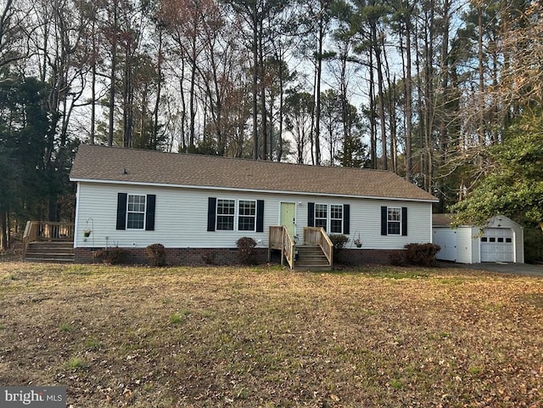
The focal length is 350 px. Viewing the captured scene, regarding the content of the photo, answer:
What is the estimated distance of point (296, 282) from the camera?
1014 centimetres

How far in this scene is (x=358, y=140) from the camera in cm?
2659

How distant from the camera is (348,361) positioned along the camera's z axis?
15.2ft

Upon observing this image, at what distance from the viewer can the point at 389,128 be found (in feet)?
93.6

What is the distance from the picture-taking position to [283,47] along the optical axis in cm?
2527

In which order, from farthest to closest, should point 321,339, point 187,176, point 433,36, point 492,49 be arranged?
point 433,36 → point 187,176 → point 492,49 → point 321,339

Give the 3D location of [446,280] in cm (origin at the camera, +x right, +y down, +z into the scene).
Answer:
(575, 249, 1150)

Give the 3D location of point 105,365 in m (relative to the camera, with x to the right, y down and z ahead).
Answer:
(-2.04, 1.99, 4.32)

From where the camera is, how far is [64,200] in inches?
866

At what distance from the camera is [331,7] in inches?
925

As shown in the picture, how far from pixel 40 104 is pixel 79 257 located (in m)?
12.9

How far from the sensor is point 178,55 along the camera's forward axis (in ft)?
79.6

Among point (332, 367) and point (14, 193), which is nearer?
point (332, 367)

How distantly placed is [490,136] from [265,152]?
13636 mm

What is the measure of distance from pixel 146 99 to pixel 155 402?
26188mm

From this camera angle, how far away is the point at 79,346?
4.86 m

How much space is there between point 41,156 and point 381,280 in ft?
63.5

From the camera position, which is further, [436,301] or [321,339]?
[436,301]

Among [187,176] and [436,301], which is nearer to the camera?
[436,301]

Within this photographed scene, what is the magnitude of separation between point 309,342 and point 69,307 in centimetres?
460

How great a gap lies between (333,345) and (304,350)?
1.67 ft

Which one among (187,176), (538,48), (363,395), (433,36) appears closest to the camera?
(363,395)

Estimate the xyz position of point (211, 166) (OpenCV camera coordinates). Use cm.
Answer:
(-273, -173, 1602)
